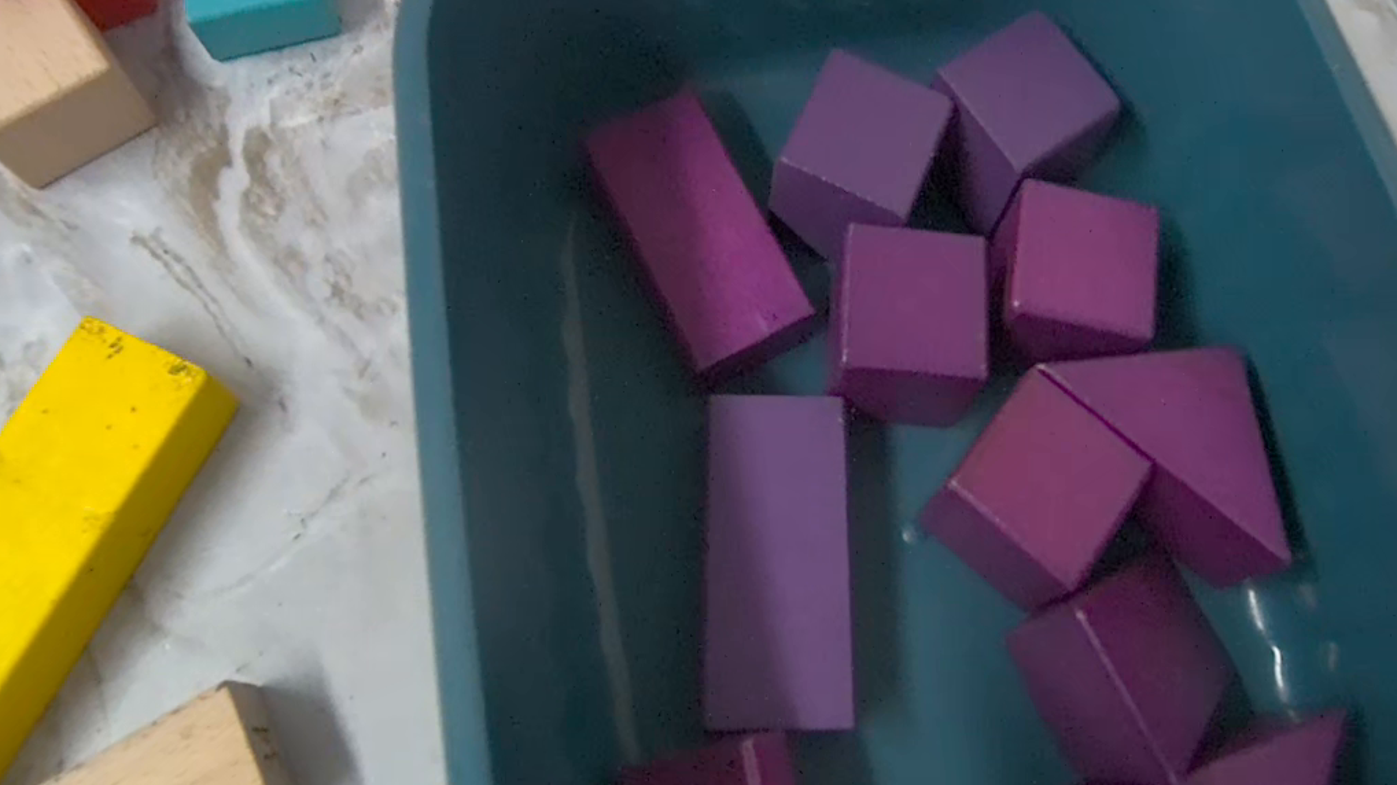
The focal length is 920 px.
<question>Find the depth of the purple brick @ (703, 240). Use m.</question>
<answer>Roughly 0.198 metres</answer>
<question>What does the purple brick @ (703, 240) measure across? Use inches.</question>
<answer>Roughly 1.1 inches</answer>
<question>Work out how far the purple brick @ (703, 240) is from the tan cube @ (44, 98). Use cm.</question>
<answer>Roughly 14.0 centimetres</answer>
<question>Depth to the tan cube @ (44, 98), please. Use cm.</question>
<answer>Roughly 19.2 centimetres</answer>
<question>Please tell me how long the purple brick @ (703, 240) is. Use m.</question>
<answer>Roughly 0.060 metres</answer>
